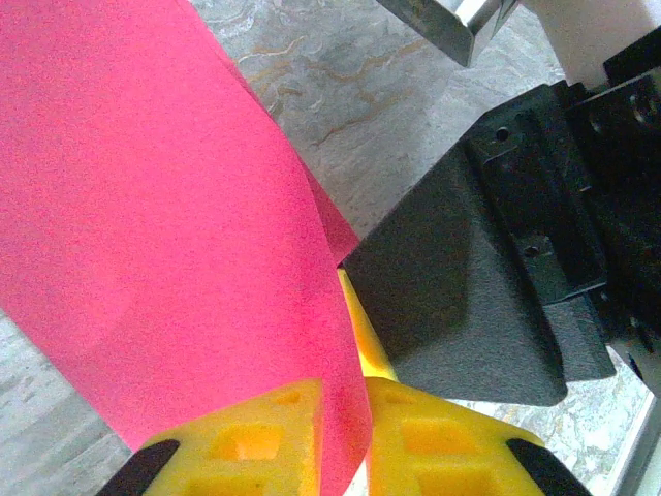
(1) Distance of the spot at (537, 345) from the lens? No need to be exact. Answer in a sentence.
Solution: The range from the camera to the spot at (537, 345) is 8 cm.
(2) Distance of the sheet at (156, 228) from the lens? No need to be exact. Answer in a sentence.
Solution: The range from the camera to the sheet at (156, 228) is 12 cm.
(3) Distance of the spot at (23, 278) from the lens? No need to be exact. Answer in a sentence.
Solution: The range from the camera to the spot at (23, 278) is 11 cm.
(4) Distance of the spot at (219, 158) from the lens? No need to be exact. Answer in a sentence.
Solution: The range from the camera to the spot at (219, 158) is 13 cm.
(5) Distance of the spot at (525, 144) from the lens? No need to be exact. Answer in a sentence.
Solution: The range from the camera to the spot at (525, 144) is 8 cm.
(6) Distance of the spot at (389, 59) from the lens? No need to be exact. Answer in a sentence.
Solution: The range from the camera to the spot at (389, 59) is 16 cm.
